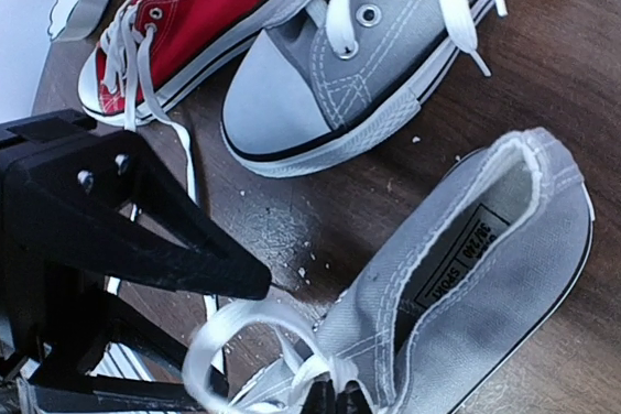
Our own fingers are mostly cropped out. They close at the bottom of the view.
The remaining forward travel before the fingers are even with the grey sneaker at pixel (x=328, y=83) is 0.08 metres.
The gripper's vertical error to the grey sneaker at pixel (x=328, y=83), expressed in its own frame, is 0.07 metres up.
